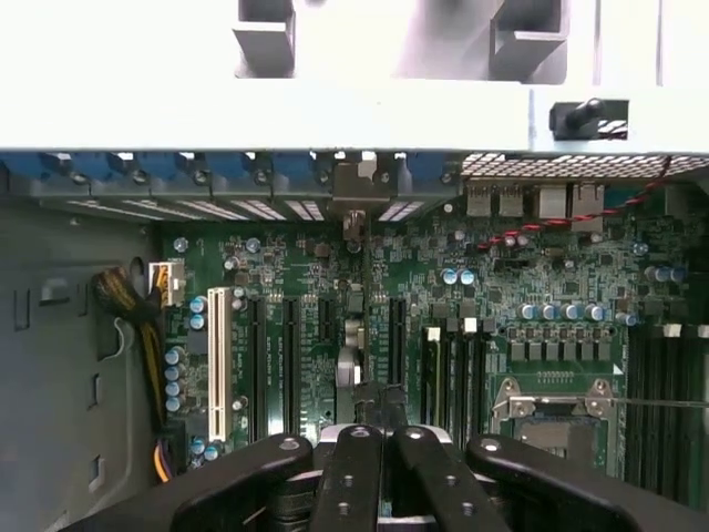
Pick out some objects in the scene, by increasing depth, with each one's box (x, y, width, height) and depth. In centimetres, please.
black cable bundle: [92, 267, 75, 165]; 18.5 cm
red twisted wire: [477, 156, 194, 94]; 22.6 cm
green motherboard: [161, 196, 542, 281]; 25.7 cm

